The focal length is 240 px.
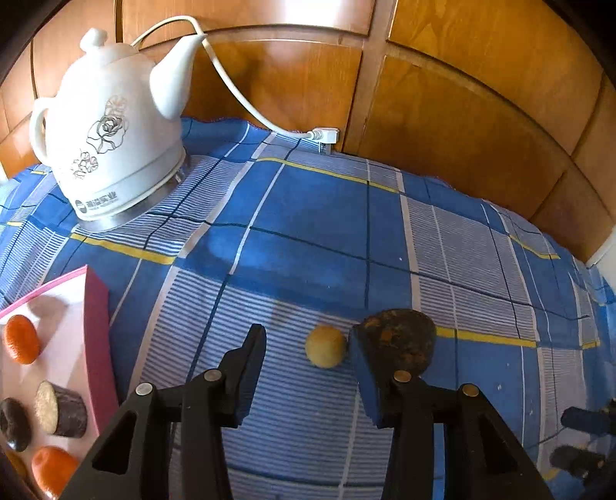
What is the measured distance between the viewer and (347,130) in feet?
0.90

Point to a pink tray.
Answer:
(98, 331)

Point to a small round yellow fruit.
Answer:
(325, 346)

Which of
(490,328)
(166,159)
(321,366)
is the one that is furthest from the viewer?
(166,159)

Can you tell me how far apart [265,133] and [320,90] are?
9.5 centimetres

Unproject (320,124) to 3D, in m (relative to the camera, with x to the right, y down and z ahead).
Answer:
(0.018, -0.189, 0.269)

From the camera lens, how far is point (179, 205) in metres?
0.19

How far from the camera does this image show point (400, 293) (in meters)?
0.16

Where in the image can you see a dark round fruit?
[14,423]

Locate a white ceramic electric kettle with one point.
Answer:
[112, 131]

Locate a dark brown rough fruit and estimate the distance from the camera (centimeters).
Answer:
[400, 342], 11.3 centimeters

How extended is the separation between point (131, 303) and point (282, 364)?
0.11 metres

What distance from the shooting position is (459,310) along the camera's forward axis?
0.16 m

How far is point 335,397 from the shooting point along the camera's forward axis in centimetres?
11.7

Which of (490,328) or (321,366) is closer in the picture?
(321,366)

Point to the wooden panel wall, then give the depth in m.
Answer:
(462,115), 0.208 m

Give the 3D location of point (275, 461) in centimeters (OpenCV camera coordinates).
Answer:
(-1.6, 10.0, 9.1)

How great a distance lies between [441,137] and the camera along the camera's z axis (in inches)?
9.58

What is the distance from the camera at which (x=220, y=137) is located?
26.8cm

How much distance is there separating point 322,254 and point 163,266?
4.55 inches

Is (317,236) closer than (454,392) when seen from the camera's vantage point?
No

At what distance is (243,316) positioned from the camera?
136 mm

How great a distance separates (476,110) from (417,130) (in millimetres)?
96
